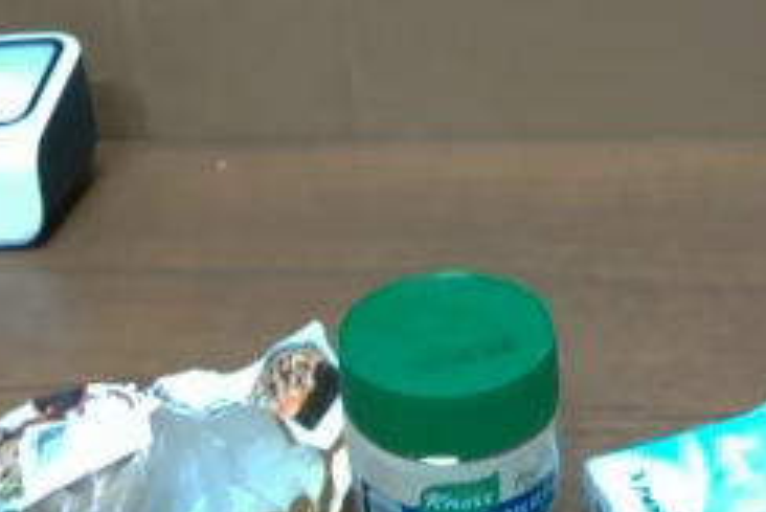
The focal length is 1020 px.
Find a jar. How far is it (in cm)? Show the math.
Location: (447, 340)
Edge pixels: (346, 441), (553, 424)
Apparent size = √((553 − 346)² + (441 − 424)²) = 208 px
Physical size ≈ 6.0 cm
Depth = focal length × physical size ÷ apparent size = 1020 × 6.0 ÷ 208 = 29.4 cm
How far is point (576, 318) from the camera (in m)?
0.449
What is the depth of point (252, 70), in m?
0.666
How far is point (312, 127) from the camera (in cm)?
67.4
